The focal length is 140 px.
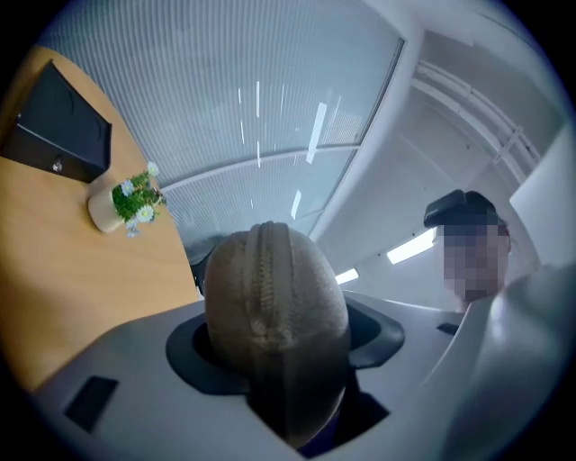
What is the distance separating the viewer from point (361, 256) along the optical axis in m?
3.097

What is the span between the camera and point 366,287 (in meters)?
3.292

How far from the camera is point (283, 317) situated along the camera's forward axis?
6.3cm

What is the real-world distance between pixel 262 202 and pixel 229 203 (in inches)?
12.10

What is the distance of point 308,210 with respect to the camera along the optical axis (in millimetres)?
1824

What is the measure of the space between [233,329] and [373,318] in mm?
78

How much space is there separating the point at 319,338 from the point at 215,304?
0.200 ft

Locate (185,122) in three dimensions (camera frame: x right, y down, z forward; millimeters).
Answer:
(-462, -489, 439)

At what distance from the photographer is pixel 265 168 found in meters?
0.918

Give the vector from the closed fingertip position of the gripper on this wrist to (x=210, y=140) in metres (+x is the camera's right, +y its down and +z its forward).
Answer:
(-0.405, -0.512, 0.466)

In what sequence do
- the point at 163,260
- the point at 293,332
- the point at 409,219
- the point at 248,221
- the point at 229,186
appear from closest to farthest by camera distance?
1. the point at 293,332
2. the point at 163,260
3. the point at 229,186
4. the point at 248,221
5. the point at 409,219

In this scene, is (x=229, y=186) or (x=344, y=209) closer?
(x=229, y=186)

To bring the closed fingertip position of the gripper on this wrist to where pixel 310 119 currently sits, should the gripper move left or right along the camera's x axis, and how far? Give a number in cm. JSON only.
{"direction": "right", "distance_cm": 14.7}

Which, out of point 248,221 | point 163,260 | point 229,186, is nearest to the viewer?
point 163,260

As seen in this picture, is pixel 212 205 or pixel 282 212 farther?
pixel 282 212

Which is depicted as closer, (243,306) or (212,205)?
(243,306)

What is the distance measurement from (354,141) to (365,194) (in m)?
1.603

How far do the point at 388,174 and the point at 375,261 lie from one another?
6.565 ft

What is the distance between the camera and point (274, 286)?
0.222 ft

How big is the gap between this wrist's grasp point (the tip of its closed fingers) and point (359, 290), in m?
4.410

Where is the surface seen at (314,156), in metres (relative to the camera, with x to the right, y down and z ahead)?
(0.228, -0.597, 1.033)

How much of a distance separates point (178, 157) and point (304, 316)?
86.2 centimetres

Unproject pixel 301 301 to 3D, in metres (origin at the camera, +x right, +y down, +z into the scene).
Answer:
(0.008, 0.038, 0.066)

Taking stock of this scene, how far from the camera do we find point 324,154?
106.0cm

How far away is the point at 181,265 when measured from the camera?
1.783ft

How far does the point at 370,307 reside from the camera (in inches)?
2.84

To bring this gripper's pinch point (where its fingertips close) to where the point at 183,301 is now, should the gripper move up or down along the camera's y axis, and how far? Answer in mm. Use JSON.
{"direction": "down", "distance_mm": 237}
